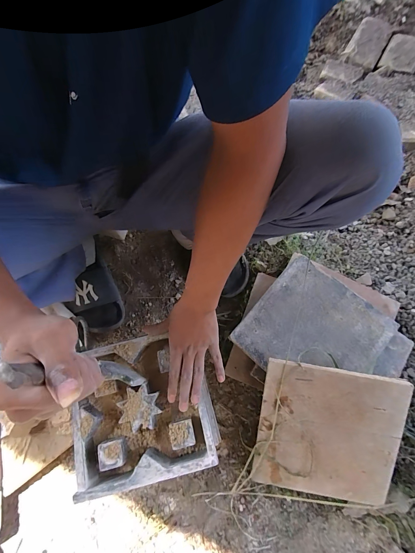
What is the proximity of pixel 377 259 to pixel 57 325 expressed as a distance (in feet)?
2.259

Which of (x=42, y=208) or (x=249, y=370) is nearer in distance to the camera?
(x=42, y=208)

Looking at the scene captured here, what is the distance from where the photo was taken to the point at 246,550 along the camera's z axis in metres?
0.481

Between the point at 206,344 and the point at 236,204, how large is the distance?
0.254m

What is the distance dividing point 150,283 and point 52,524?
1.695 feet

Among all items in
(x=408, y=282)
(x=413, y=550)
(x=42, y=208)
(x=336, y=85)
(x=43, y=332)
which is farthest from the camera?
(x=336, y=85)

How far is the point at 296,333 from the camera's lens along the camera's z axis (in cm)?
53.0

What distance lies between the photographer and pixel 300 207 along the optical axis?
0.993 feet

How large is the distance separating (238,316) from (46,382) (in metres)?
0.451

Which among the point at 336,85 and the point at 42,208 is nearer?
the point at 42,208

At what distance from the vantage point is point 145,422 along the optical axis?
436mm

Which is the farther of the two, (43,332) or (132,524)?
(132,524)

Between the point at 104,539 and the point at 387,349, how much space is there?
665 mm

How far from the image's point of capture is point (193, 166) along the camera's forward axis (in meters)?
0.382

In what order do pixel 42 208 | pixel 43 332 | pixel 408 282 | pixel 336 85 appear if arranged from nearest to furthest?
pixel 43 332 < pixel 42 208 < pixel 408 282 < pixel 336 85

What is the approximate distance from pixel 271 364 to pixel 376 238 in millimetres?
441

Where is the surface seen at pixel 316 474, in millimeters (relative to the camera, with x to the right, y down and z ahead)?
(204, 369, 481)

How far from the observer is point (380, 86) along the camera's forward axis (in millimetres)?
766

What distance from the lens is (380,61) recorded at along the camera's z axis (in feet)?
2.567

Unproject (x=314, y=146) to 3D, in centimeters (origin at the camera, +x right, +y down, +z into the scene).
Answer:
(11.2, -13.5, 26.9)

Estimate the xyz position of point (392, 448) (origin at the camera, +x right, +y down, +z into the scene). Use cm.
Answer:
(32.6, 30.3, 45.4)

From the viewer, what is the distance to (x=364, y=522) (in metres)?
0.489

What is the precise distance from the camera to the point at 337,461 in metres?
0.473
